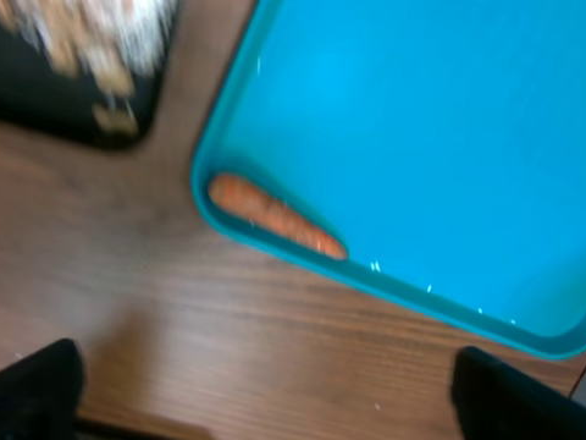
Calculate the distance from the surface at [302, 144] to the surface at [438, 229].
13.9 cm.
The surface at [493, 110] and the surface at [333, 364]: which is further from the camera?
The surface at [333, 364].
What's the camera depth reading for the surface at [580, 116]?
33.4 cm.
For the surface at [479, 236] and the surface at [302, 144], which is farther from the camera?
The surface at [479, 236].
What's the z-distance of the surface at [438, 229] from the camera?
34.2 cm.
